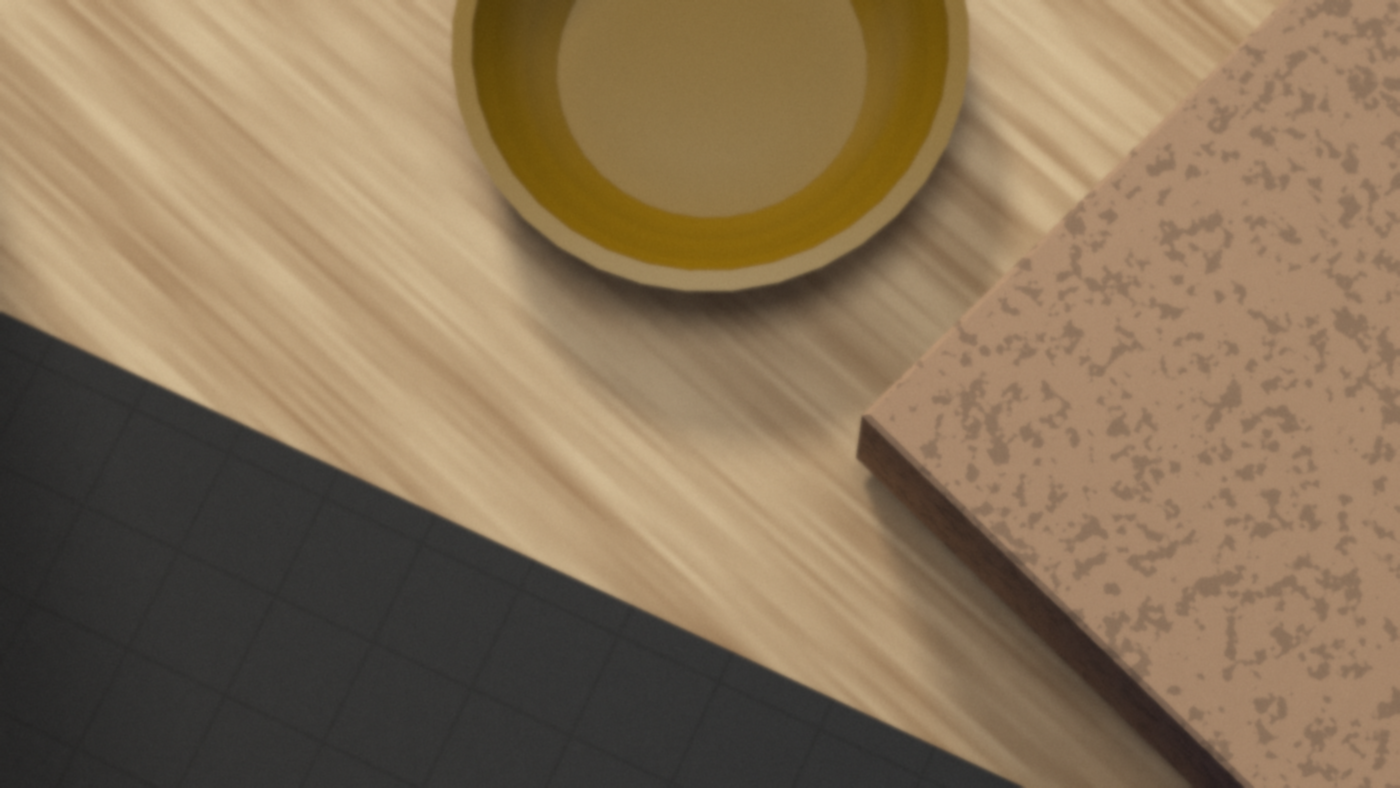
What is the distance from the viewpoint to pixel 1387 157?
1.232 ft

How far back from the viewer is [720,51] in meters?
0.413

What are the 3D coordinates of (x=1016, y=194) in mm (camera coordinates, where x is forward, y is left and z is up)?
(411, -48, 30)

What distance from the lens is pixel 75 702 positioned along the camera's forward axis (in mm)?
396

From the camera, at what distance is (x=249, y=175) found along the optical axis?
1.361 ft

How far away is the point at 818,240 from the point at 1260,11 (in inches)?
3.17

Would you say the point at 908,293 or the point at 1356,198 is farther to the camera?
the point at 908,293

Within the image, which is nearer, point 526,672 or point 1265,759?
point 1265,759

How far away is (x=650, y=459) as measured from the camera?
403mm

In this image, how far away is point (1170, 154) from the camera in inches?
14.83

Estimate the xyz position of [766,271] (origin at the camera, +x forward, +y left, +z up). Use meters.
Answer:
(0.392, -0.010, 0.018)

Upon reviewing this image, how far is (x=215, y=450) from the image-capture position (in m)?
0.404

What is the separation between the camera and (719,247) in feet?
1.315

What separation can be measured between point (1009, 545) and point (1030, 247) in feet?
0.201

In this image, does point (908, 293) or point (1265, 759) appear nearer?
point (1265, 759)

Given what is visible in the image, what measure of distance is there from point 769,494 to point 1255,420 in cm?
7.4

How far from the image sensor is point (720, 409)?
40.5cm

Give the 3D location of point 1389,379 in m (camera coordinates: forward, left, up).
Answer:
(0.369, -0.094, 0.002)

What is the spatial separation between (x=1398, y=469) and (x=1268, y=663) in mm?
32

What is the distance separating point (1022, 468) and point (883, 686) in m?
0.046

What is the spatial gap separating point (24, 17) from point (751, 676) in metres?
0.153
